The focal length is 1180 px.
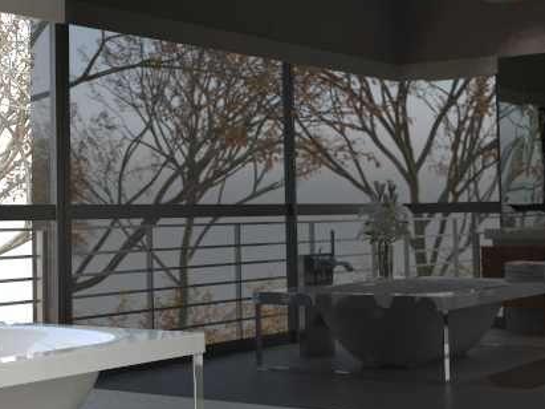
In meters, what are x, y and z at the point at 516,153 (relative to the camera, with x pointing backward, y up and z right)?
(-5.50, 0.24, 1.12)

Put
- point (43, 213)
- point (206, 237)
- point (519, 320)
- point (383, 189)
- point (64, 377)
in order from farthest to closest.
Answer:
point (43, 213)
point (206, 237)
point (383, 189)
point (519, 320)
point (64, 377)

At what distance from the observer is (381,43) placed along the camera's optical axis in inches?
231

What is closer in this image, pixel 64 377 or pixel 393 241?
pixel 64 377

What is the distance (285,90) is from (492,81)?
1134 millimetres

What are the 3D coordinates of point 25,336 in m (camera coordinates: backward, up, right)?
(-5.32, -0.60, -1.12)

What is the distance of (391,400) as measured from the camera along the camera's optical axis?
5.85 metres

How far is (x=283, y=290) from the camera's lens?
6.19 metres

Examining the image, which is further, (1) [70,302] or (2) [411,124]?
(1) [70,302]

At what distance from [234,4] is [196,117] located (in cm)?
65

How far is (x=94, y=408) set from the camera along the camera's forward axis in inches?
244

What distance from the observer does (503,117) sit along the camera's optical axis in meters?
5.53

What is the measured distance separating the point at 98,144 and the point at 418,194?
81.8 inches

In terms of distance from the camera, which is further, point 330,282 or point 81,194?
point 81,194

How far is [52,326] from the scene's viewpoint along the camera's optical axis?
5.39 m

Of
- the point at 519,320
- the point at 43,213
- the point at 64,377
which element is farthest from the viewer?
the point at 43,213

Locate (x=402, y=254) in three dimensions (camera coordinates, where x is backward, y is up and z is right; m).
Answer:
(-5.81, -0.24, 0.63)

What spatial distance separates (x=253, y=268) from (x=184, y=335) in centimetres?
142

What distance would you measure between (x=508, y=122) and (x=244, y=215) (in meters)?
1.53

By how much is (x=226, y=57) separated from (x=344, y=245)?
4.05 feet

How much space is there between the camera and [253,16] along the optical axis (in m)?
6.28

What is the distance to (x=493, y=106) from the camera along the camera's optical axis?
5.56m

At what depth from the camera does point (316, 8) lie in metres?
6.07
